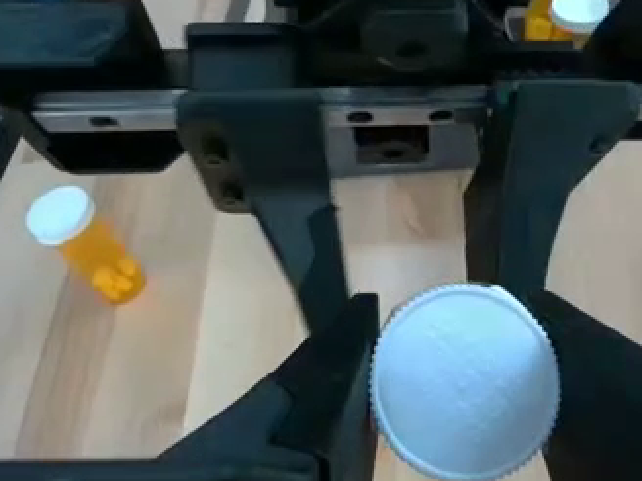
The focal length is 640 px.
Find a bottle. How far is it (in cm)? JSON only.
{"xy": [65, 223], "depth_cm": 26.5}
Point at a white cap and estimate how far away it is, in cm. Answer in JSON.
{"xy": [466, 370], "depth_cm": 8.2}
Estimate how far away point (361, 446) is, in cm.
8.0
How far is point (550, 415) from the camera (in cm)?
8.2
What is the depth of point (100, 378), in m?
0.283
